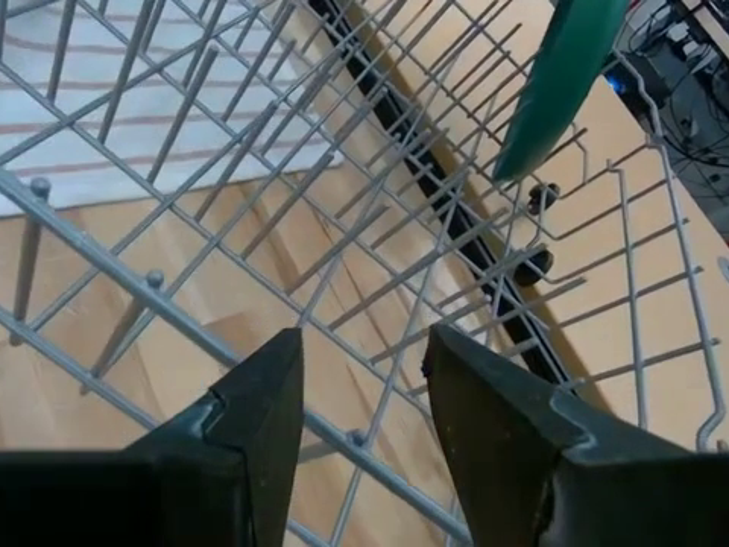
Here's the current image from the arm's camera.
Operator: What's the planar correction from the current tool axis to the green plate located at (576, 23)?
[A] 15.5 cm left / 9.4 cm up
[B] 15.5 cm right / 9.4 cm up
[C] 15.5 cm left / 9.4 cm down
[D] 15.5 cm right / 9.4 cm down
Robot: [B]
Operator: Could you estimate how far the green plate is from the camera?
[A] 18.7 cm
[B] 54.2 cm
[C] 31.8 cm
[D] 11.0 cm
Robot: [C]
